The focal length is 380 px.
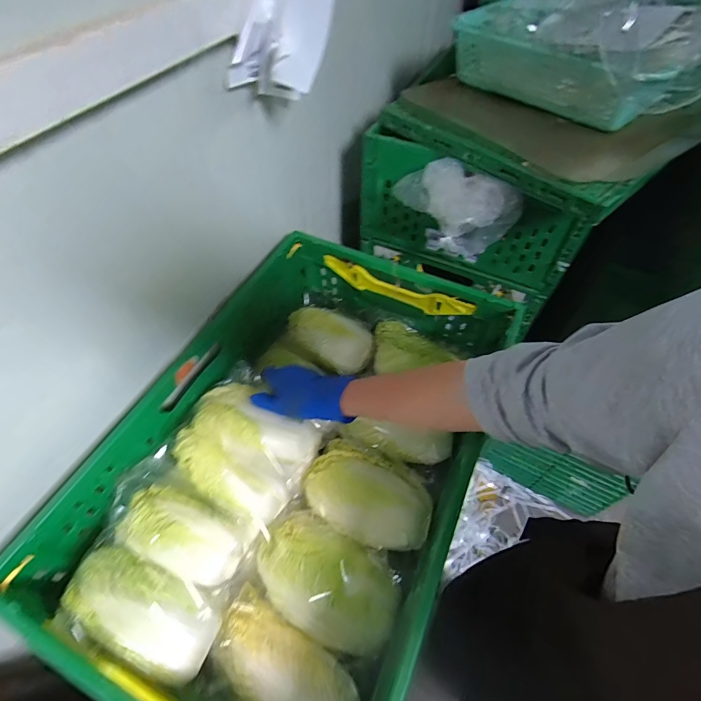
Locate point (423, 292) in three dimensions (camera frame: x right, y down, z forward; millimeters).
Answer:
(124, -100, 659)

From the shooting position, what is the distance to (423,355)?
68.9 cm

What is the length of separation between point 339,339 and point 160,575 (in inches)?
16.82

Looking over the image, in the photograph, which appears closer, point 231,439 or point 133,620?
point 133,620

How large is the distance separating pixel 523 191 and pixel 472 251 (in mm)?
184

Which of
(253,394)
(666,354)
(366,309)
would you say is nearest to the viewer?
(666,354)

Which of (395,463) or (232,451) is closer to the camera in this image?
(232,451)

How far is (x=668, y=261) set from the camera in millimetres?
663

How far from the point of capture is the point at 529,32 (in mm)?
608

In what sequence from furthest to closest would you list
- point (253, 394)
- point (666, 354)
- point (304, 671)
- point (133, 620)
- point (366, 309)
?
point (366, 309), point (253, 394), point (304, 671), point (133, 620), point (666, 354)

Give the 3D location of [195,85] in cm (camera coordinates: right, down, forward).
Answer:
(-16.5, -28.2, 40.9)

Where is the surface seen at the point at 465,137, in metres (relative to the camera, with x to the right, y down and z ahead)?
(0.183, -0.341, 0.616)

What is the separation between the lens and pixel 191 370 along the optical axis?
53.5cm

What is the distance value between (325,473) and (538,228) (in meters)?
0.557

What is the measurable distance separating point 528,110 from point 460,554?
1265 mm

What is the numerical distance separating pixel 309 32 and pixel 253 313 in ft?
1.340

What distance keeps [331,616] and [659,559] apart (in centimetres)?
36.9

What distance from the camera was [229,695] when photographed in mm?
416

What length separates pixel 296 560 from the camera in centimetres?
48.5

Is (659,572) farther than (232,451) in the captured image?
No

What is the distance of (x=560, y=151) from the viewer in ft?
2.460

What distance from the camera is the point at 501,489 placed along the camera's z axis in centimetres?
144.2

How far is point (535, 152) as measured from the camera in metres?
0.779
